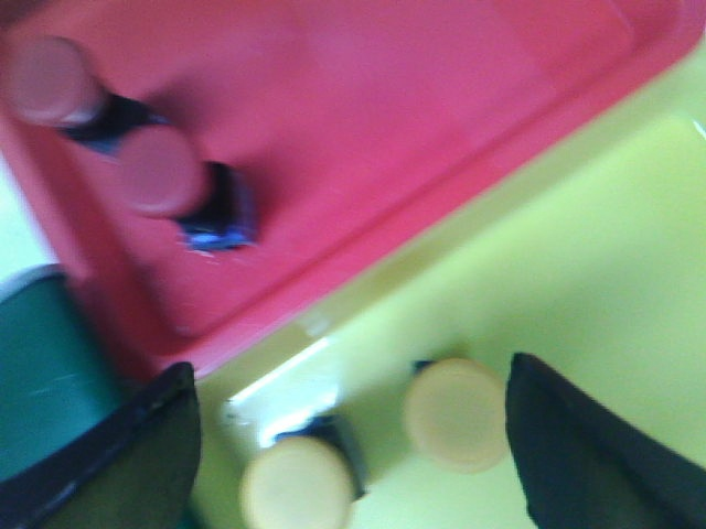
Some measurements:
Q: Depth check: which is nearer the camera, point [644, 493] or the yellow plastic tray located at [596, 254]?
A: Point [644, 493].
Q: What's the depth of the red plastic tray located at [386, 132] in this frame?
A: 28.8 centimeters.
Q: How far back from the lens is point [253, 169]?
A: 29.2 centimeters.
Q: In this image, is point [541, 281] over 10 centimeters away from the camera?
A: Yep.
